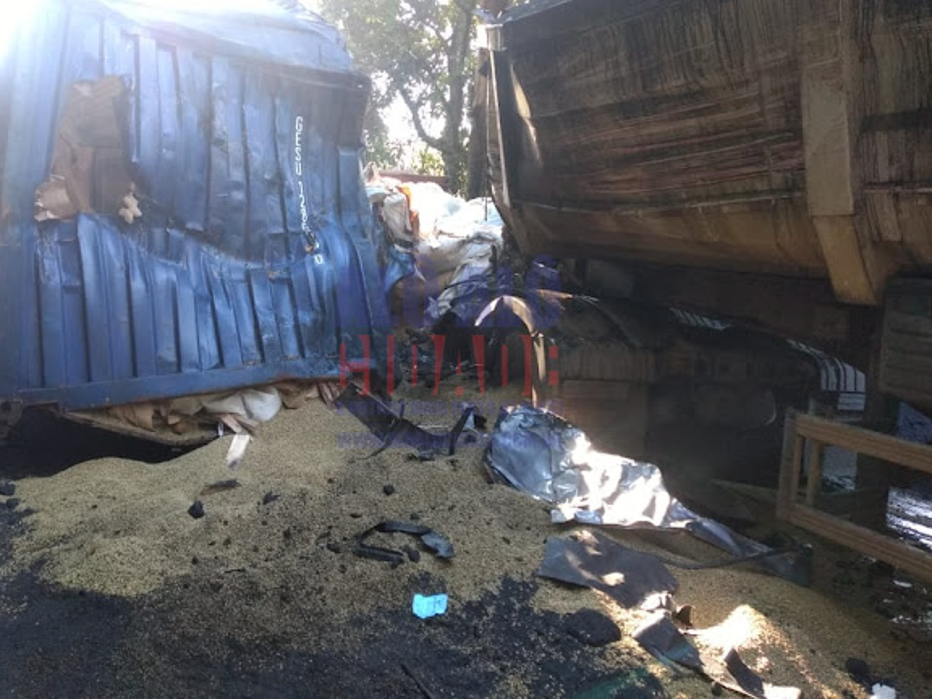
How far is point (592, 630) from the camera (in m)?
2.328
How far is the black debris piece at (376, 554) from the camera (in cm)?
275.2
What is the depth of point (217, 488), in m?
3.491
